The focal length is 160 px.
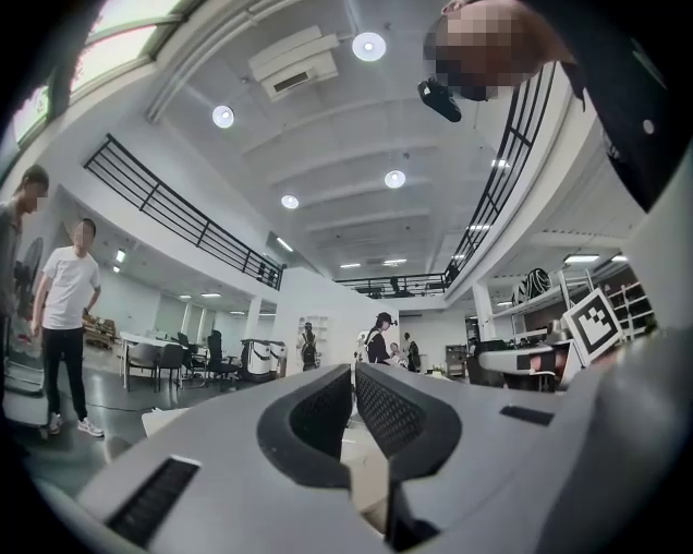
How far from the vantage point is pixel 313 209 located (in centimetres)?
617.0

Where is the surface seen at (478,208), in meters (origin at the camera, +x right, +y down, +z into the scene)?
(2.723, -1.424, 2.700)

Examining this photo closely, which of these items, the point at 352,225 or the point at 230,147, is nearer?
the point at 230,147

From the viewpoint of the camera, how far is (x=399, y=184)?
145.13 inches

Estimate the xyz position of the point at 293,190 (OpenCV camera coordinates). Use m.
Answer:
(-1.881, -3.088, 5.328)

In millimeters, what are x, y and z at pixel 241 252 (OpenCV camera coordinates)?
(-3083, -728, 4341)

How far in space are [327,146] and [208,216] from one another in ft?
11.95

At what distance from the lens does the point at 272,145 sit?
3771 millimetres

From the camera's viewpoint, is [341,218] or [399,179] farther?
[341,218]

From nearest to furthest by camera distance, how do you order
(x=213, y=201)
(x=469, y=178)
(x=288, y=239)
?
(x=213, y=201)
(x=469, y=178)
(x=288, y=239)

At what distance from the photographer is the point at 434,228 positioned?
20.833 ft

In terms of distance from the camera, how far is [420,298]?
524.3cm

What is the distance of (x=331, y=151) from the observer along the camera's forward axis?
13.228ft

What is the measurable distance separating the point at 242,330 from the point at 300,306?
4633mm

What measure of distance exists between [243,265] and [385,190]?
5.09 meters

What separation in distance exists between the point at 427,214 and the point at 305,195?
15.346 feet

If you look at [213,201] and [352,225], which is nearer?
[213,201]

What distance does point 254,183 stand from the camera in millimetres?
4537

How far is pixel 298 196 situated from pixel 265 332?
596.8 centimetres

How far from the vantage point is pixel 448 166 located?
156.06 inches

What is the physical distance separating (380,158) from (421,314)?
5.37 metres

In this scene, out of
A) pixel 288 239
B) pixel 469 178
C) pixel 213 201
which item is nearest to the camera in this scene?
pixel 213 201

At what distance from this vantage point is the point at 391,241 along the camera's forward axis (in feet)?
24.49
